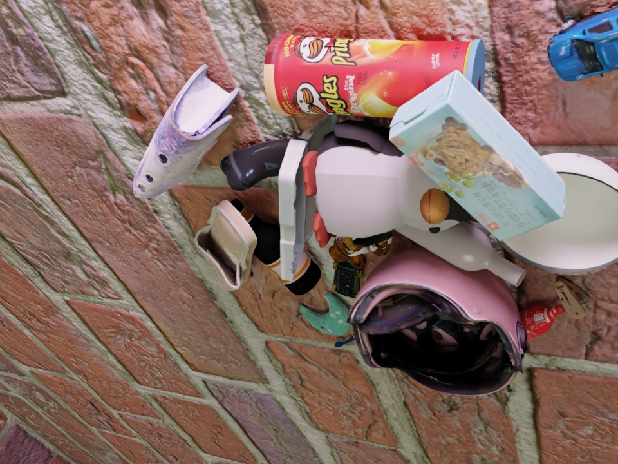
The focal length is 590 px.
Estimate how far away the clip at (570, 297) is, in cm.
78.8
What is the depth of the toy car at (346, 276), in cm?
92.4
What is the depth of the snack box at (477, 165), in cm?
56.2
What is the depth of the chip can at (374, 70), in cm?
60.9
